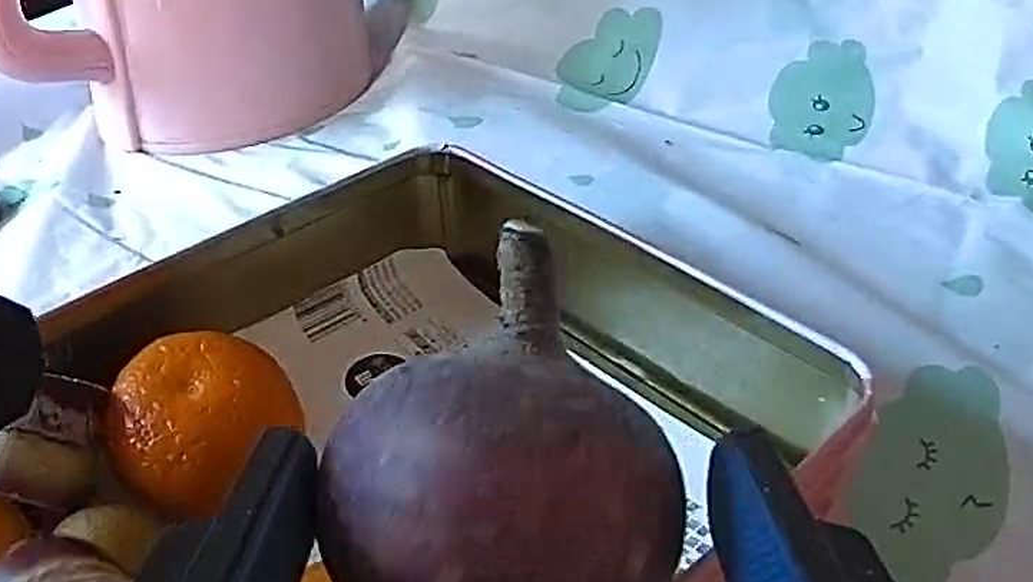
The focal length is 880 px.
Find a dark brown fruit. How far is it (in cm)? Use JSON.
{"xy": [500, 502], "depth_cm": 9.4}
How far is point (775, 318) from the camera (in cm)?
18.0
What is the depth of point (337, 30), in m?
0.385
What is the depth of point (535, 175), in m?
0.299
